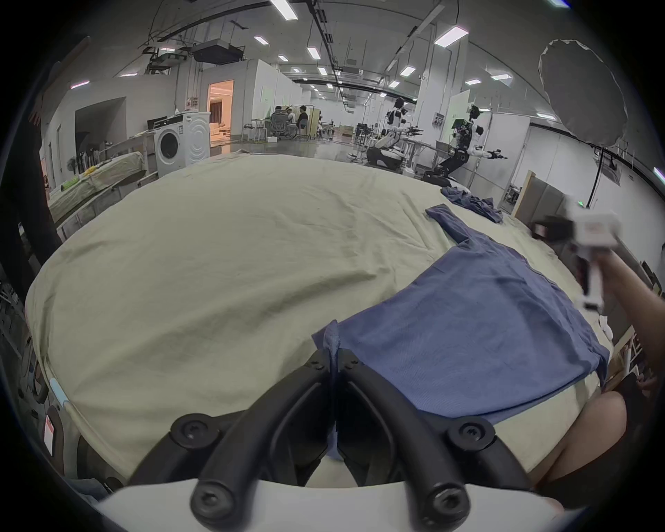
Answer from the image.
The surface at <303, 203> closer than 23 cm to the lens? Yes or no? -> no
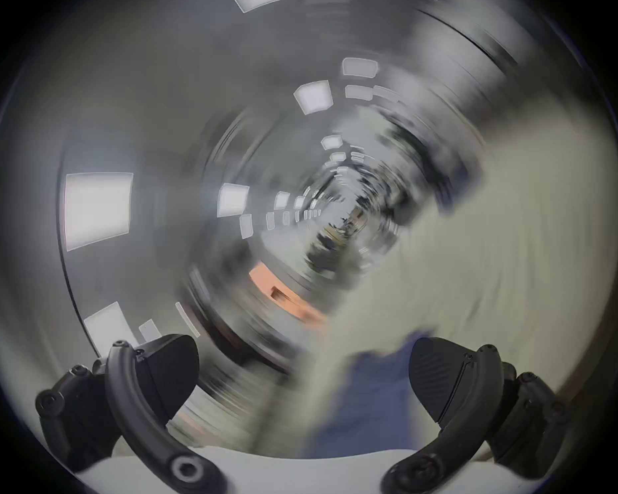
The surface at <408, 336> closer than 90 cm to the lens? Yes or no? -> yes
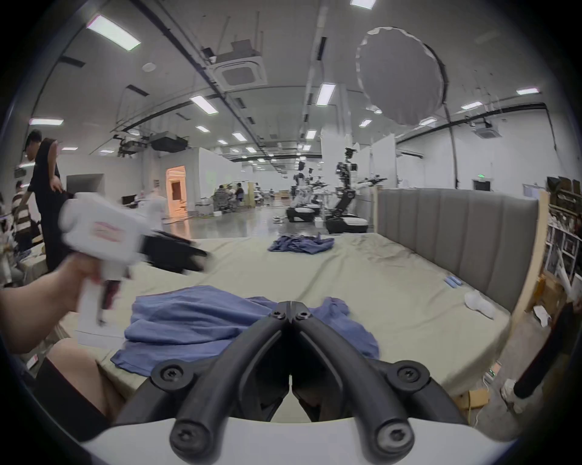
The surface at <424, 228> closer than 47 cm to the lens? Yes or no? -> no
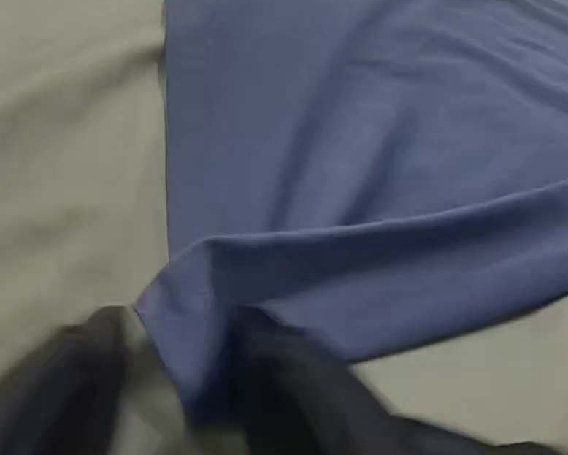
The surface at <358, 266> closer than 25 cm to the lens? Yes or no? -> yes
